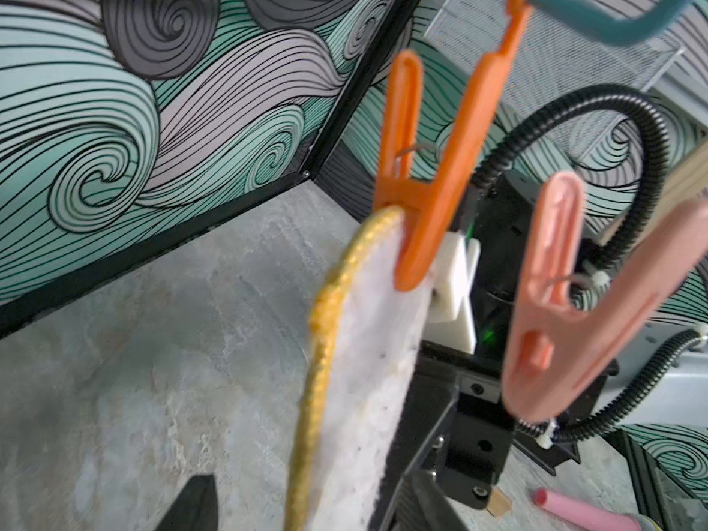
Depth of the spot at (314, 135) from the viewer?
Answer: 762 mm
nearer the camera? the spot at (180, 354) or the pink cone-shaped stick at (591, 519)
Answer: the spot at (180, 354)
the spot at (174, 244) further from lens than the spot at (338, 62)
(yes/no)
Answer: no
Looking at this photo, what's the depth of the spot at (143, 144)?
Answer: 371 mm
